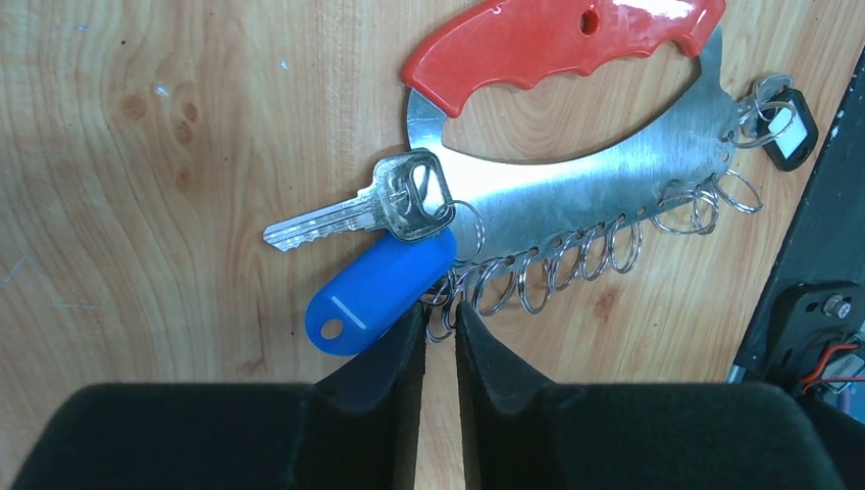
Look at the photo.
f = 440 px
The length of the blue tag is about 5.0 centimetres.
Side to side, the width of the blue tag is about 2.0 centimetres.
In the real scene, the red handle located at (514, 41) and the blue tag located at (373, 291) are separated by 8.2 centimetres, point to point.
